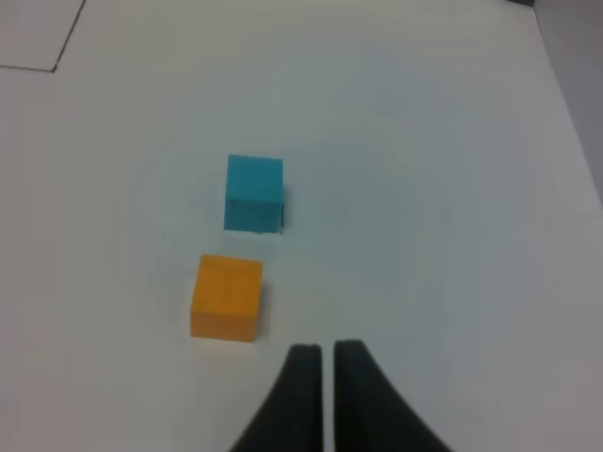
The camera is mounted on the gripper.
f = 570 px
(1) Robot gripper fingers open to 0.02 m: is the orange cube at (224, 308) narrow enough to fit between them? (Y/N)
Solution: N.
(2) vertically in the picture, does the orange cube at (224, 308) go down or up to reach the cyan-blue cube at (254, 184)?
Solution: Up.
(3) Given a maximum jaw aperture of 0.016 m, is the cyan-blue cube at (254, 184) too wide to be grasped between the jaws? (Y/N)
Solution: Y.
